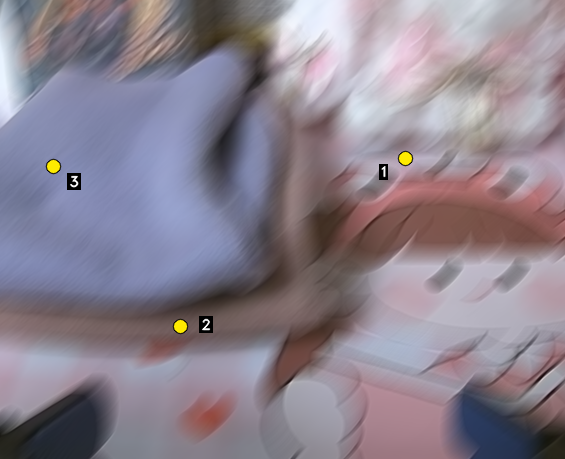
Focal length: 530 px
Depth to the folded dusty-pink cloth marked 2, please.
21.7 centimeters
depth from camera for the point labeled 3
25.9 centimeters
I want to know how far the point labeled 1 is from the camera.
34.2 centimeters
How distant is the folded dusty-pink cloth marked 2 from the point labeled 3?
11.4 centimeters
